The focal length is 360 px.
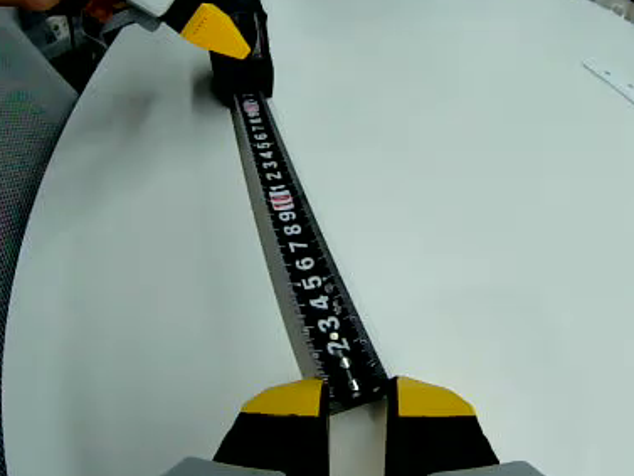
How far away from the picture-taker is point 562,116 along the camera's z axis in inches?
9.19

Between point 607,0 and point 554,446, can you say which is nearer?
point 554,446

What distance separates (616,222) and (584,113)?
0.448ft

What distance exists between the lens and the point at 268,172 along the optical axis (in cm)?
19.1

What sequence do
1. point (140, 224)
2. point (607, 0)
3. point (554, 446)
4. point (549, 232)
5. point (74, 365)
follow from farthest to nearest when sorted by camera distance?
point (607, 0)
point (140, 224)
point (549, 232)
point (74, 365)
point (554, 446)

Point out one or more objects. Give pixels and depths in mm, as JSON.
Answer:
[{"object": "blade", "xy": [305, 264], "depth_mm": 148}, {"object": "case", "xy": [243, 71], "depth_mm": 238}]

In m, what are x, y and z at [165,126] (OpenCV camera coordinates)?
(-0.118, -0.081, 0.246)

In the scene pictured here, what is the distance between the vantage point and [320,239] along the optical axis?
0.160 m

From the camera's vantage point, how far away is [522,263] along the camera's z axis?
0.515 ft

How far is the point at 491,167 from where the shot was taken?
19.9 cm

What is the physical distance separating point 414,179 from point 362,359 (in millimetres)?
117

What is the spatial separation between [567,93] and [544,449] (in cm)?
31.3

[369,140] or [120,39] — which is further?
[120,39]

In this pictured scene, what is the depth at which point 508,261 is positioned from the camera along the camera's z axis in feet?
0.520

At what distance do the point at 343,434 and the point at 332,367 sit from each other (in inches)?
1.19

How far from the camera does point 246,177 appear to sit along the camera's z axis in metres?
0.203

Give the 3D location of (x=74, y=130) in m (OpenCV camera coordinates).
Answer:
(-0.229, -0.091, 0.265)

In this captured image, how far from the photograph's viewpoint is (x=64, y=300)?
15.9 centimetres
